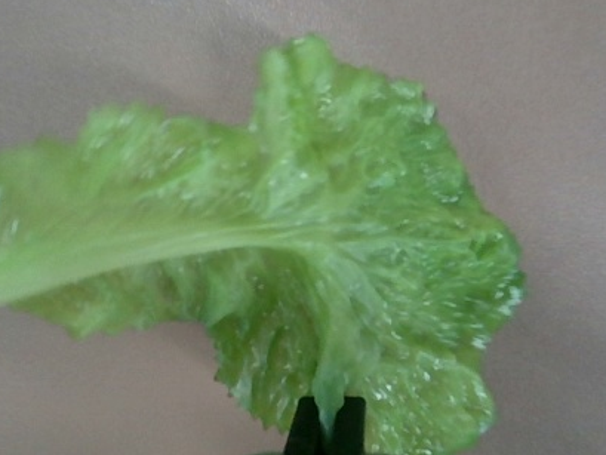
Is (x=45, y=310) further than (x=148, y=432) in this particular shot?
No

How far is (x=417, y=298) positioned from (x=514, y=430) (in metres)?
0.078

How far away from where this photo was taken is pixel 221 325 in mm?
170

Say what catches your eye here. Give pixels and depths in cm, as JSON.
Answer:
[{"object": "lettuce", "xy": [288, 260], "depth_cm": 15.7}]

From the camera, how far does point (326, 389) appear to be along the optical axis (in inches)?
6.06

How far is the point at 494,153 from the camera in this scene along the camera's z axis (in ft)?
0.600

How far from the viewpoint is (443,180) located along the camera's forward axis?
6.39 inches

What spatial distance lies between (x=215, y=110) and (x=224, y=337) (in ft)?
0.239

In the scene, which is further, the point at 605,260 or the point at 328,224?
the point at 605,260

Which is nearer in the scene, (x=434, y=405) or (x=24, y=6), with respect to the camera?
(x=434, y=405)

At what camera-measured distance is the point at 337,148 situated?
157 mm

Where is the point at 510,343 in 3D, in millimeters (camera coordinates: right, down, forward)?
(73, 40, 193)

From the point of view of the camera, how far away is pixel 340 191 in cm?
15.6

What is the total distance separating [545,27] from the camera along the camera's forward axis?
0.175 m

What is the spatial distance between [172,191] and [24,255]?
3.8 cm

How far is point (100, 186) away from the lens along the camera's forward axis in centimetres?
14.8

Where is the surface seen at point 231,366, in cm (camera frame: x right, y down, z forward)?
(-2.0, 4.1, 17.0)

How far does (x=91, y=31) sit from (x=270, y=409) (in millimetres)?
130
